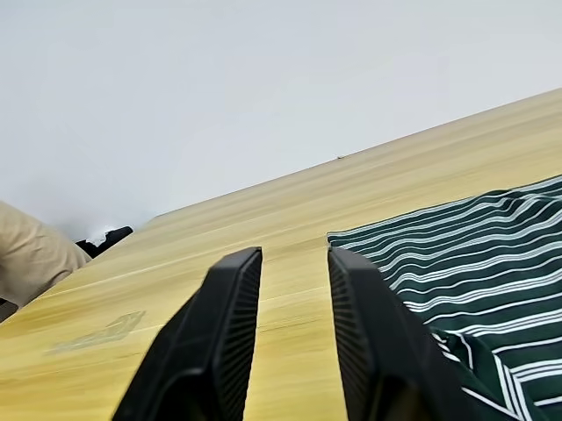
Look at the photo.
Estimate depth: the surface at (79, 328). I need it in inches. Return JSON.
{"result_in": 15}

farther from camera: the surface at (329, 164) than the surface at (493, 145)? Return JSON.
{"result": true}

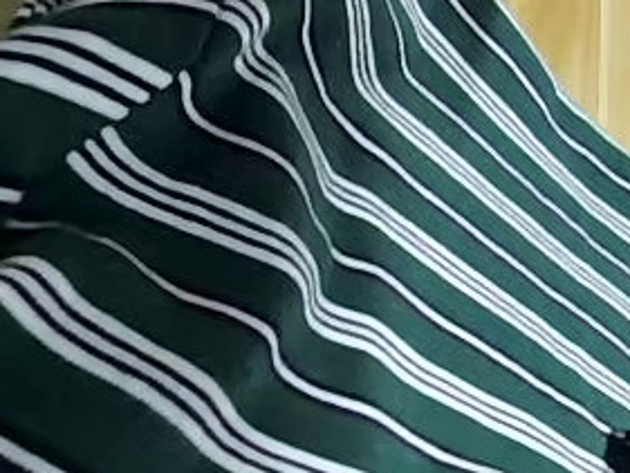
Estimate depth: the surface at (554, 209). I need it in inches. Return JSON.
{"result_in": 9}

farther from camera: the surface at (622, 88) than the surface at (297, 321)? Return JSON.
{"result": true}

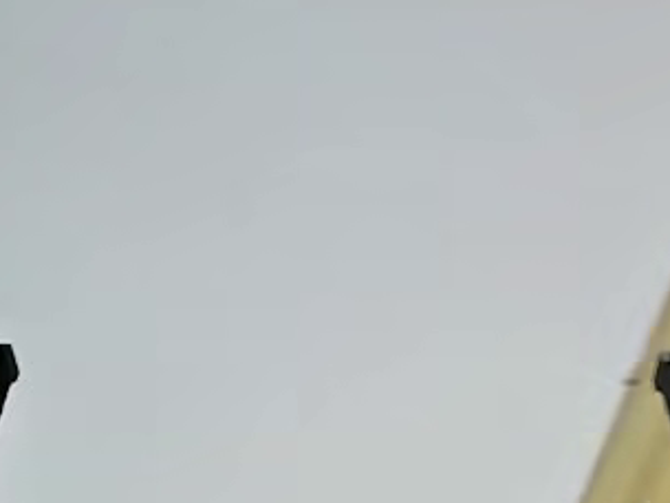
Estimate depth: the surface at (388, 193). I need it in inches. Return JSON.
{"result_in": 22}

